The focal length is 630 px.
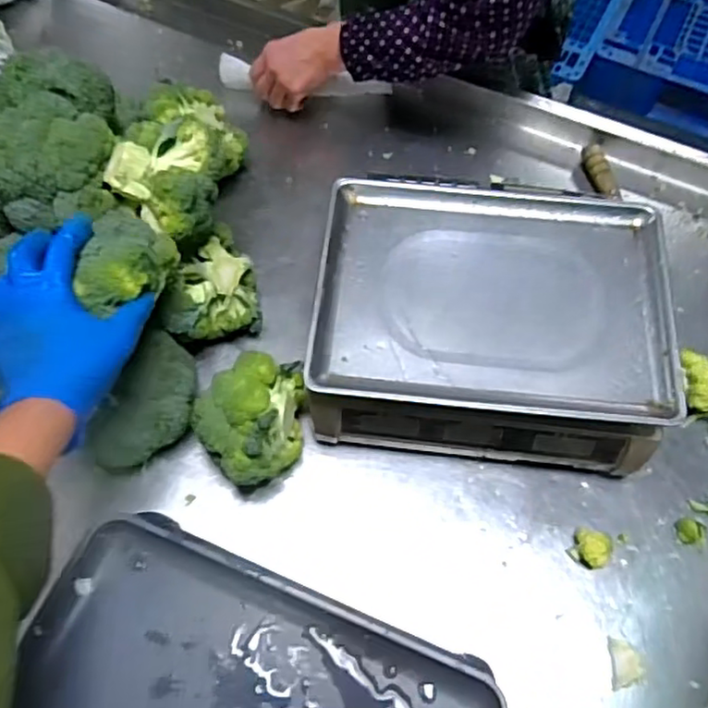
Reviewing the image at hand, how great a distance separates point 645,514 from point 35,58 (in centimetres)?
76.4

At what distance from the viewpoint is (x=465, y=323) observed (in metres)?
0.613

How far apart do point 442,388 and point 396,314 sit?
8.8cm

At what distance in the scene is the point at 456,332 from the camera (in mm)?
608

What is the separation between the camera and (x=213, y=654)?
1.541ft

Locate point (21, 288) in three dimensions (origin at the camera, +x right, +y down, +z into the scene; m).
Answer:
(-0.253, -0.050, 0.483)

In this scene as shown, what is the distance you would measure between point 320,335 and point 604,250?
11.97 inches

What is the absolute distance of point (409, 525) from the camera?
65.3cm

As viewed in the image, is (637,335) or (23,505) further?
(637,335)

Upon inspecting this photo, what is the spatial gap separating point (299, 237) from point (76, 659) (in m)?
0.519

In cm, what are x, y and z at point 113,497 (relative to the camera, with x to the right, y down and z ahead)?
(-23.8, 14.2, 62.6)

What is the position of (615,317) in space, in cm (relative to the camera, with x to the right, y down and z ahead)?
(25.3, -3.5, 61.4)

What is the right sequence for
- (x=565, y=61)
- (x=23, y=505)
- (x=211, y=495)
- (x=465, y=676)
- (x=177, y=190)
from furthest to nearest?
(x=565, y=61) > (x=211, y=495) > (x=177, y=190) > (x=465, y=676) > (x=23, y=505)

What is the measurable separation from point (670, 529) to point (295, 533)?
0.376 metres

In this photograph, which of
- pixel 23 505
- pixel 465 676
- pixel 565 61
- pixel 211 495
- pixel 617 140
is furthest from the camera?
pixel 565 61

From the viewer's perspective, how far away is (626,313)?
0.615m

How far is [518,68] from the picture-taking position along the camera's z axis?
86.0cm

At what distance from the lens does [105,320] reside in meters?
0.494

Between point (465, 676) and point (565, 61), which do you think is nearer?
point (465, 676)

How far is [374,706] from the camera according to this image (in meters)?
0.454

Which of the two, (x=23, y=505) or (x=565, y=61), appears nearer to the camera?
(x=23, y=505)

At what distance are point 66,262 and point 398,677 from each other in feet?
1.302

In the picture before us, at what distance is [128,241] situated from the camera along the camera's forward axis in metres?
0.520
